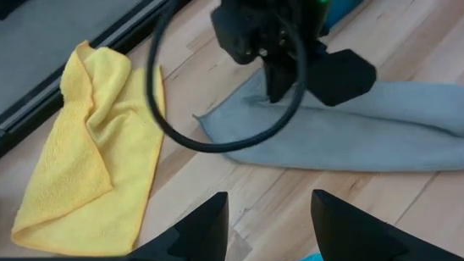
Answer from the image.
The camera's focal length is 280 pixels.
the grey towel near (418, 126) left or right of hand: Right.
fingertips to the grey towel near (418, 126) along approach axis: 8 in.
